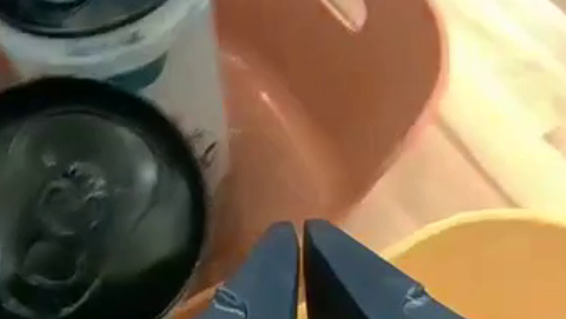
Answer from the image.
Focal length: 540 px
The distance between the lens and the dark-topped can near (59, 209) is 0.103 m.
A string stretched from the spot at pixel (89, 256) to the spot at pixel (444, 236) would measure 0.084 m.
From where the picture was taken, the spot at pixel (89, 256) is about 0.101 m away.
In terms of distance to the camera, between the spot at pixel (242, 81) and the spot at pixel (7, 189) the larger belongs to the spot at pixel (242, 81).
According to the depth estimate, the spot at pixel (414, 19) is 0.179 m from the camera.
